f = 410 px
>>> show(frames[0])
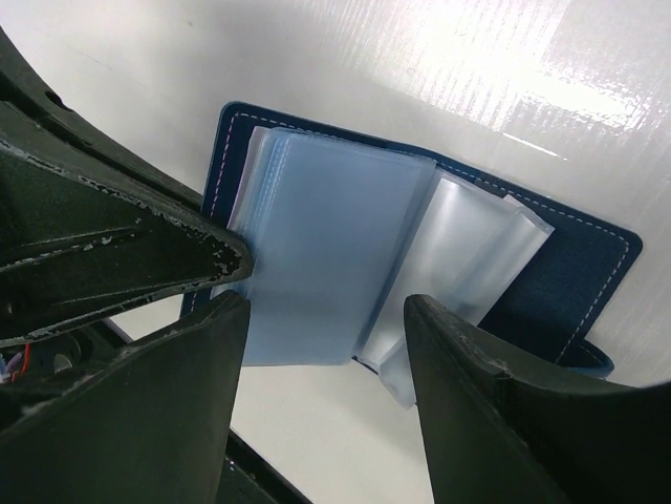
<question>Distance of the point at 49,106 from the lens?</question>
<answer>Roughly 12.6 cm.</answer>
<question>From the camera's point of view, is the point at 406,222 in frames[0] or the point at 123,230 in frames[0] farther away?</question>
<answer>The point at 406,222 in frames[0] is the farther one.</answer>
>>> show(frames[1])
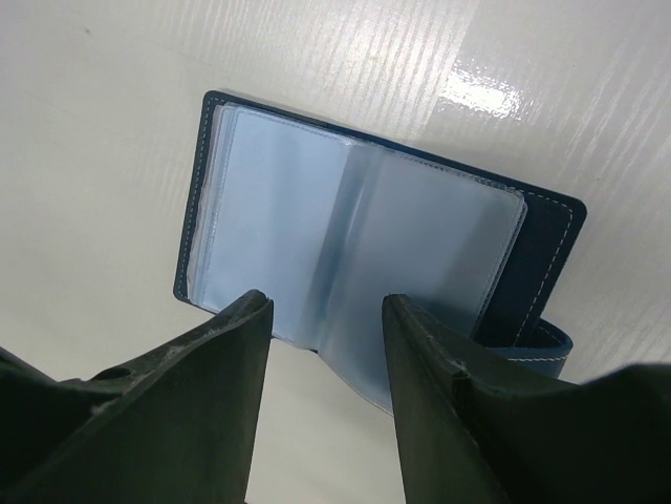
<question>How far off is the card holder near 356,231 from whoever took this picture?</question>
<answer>It's roughly 17.1 cm from the lens.</answer>
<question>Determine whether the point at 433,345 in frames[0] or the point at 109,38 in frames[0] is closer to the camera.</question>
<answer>That would be the point at 433,345 in frames[0].</answer>
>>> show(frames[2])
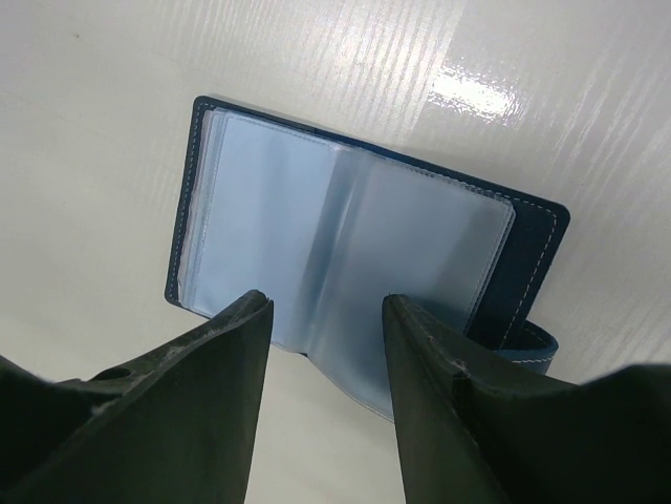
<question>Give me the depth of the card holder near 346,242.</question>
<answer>About 17.3 cm.</answer>
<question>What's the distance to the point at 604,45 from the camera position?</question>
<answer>Approximately 14.8 cm.</answer>
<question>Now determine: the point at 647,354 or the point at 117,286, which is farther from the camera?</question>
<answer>Farther: the point at 117,286</answer>
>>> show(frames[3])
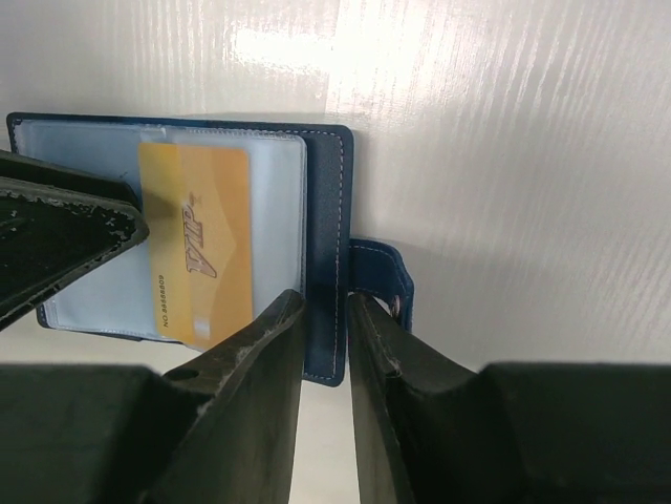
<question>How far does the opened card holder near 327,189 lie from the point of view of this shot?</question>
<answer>Its depth is about 15.7 cm.</answer>
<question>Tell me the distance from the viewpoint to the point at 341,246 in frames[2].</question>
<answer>17.4 cm.</answer>
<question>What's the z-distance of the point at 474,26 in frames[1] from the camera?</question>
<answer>15.4 cm.</answer>
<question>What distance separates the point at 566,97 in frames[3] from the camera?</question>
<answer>It's about 14.4 cm away.</answer>
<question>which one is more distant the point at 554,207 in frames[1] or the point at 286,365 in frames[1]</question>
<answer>The point at 286,365 in frames[1] is more distant.</answer>
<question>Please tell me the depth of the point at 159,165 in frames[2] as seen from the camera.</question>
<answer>It's about 20.0 cm away.</answer>
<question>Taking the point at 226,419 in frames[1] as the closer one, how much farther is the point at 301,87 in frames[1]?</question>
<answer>Around 8.4 cm deeper.</answer>
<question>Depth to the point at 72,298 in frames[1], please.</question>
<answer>The camera is 23.5 cm from the point at 72,298 in frames[1].</answer>
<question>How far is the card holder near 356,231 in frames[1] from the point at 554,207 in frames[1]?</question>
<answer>It's about 7.3 cm.</answer>
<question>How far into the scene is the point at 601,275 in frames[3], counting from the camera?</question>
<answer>Close to 16.1 cm.</answer>
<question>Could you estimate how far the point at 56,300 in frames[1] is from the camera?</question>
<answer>About 23.9 cm.</answer>
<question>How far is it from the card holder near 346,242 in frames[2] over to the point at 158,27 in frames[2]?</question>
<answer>Approximately 12.7 cm.</answer>
